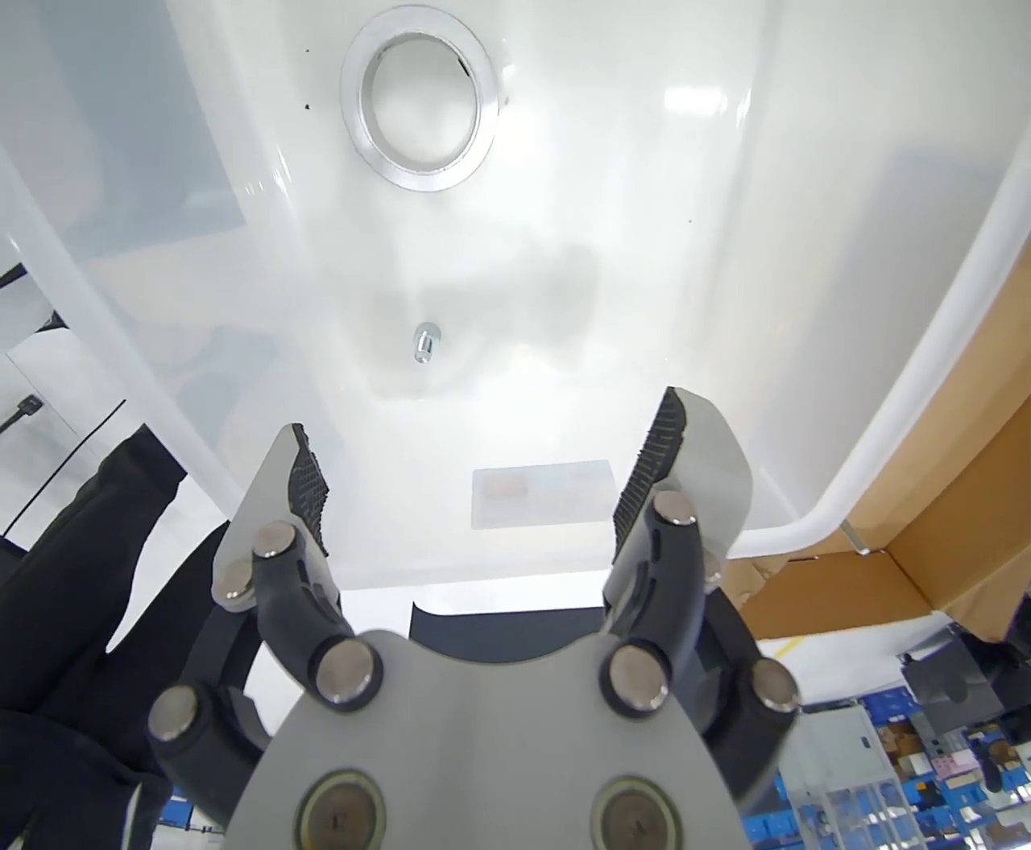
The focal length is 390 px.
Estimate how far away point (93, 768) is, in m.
0.414
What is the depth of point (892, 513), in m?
0.298
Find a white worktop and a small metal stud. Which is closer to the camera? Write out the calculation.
White worktop: at (644, 241), depth ≈ 16.0 cm
Small metal stud: at (426, 340), depth ≈ 18.3 cm
Compare the depths: 16.0 < 18.3
Closer: white worktop
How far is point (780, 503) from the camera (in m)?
0.139
